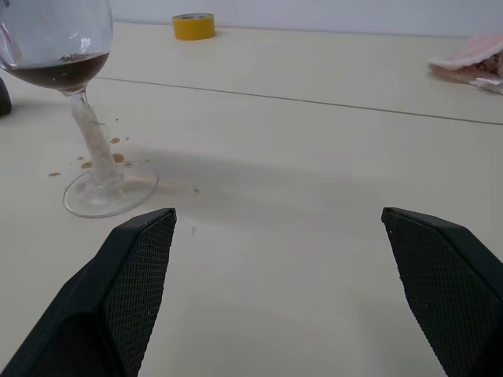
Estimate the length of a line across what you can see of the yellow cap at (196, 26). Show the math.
Actual span: about 7.9 cm
Edge pixels: (175, 29), (214, 24)
Apparent span = sqrt((214 - 175)^2 + (29 - 24)^2) = 39 px
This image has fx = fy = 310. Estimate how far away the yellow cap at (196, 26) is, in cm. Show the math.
Depth = focal length * actual span / apparent span = 310 * 7.9 / 39 = 62.8 cm
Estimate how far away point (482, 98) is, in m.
0.322
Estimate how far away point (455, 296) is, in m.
0.068
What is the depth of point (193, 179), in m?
0.232
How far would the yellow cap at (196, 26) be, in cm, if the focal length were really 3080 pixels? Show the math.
Depth = focal length * actual span / apparent span = 3080 * 7.9 / 39 = 623.9 cm
